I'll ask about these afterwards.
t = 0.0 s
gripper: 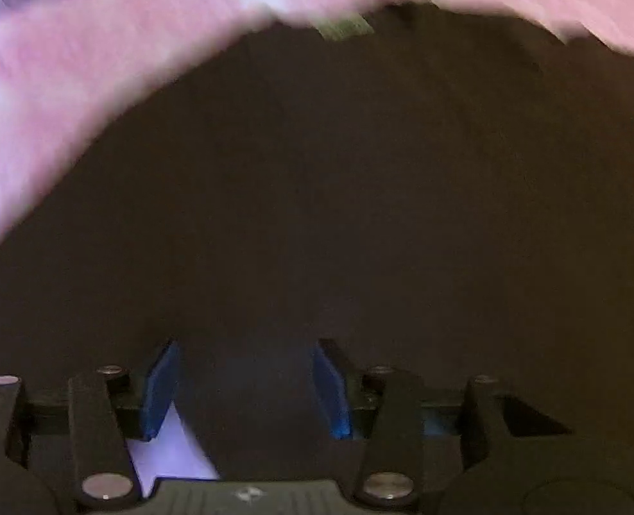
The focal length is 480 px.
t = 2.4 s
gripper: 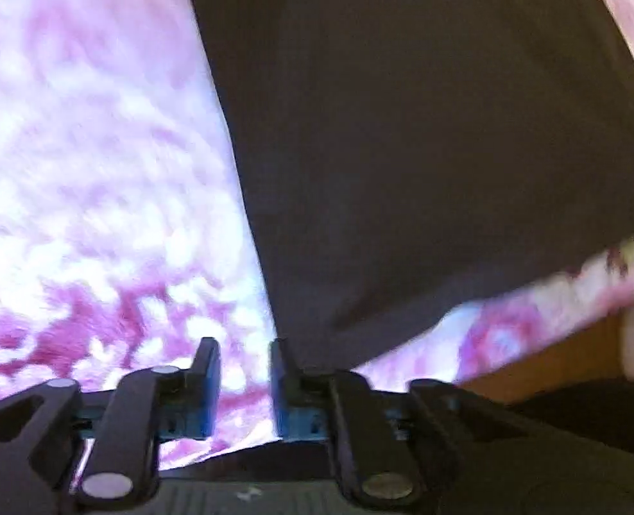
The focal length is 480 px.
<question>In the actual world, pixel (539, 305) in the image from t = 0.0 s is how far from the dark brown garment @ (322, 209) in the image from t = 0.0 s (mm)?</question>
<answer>145</answer>
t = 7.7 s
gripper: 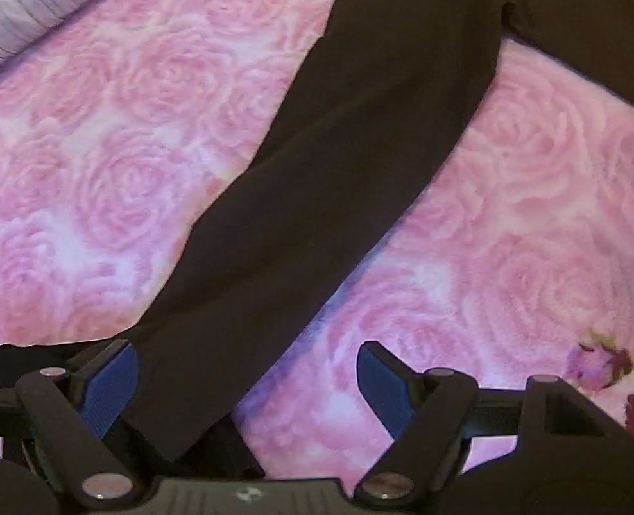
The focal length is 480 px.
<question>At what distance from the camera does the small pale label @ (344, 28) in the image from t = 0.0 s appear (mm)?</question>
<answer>377</answer>
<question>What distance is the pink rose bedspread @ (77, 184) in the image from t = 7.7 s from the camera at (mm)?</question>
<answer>419</answer>
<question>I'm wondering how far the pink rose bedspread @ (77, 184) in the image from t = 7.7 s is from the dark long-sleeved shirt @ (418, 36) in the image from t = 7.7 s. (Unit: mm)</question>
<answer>348</answer>
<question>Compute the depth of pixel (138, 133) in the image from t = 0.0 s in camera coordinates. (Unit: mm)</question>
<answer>287</answer>
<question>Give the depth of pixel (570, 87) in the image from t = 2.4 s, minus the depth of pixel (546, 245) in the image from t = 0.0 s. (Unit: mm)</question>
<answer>68</answer>
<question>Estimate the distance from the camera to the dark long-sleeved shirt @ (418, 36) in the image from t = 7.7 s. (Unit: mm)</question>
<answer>378</answer>
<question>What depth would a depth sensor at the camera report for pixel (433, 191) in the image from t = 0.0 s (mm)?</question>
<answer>295</answer>
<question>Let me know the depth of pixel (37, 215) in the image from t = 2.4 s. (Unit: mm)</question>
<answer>204</answer>
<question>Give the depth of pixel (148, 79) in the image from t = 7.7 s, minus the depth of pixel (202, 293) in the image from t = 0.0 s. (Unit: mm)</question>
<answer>205</answer>
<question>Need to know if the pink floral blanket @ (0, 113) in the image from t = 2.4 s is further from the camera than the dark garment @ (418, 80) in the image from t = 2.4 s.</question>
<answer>Nope</answer>
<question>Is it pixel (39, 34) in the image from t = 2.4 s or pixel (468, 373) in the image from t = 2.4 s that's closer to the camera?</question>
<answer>pixel (39, 34) in the image from t = 2.4 s</answer>
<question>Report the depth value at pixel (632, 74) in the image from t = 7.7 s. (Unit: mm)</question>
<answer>308</answer>
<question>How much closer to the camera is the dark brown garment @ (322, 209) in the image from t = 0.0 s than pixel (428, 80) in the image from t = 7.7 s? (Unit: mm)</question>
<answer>89</answer>
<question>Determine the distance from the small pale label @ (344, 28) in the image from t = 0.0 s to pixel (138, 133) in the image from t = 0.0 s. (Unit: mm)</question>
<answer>204</answer>
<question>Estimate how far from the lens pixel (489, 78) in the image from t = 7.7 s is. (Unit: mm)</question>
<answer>347</answer>
